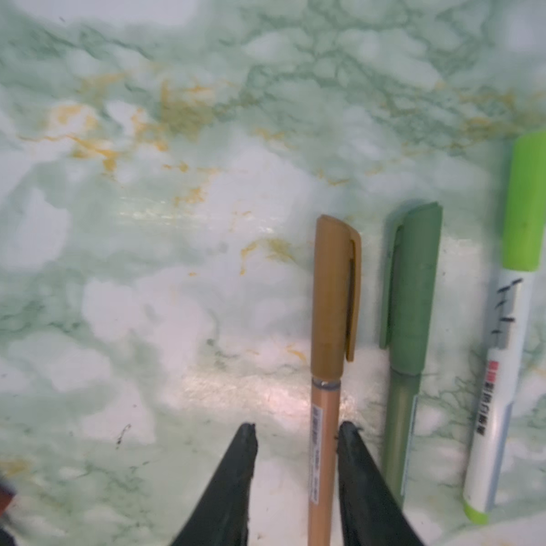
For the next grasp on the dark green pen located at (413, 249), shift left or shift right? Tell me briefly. Right, that's it.
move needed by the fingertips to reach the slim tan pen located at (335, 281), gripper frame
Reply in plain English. To get to the slim tan pen located at (335, 281): 0.016 metres right, 0.035 metres up and 0.032 metres forward.
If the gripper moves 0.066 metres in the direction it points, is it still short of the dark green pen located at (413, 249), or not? Nope
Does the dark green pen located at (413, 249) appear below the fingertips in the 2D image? Nope.
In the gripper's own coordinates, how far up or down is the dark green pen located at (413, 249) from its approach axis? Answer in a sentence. Jog 0.045 metres up.
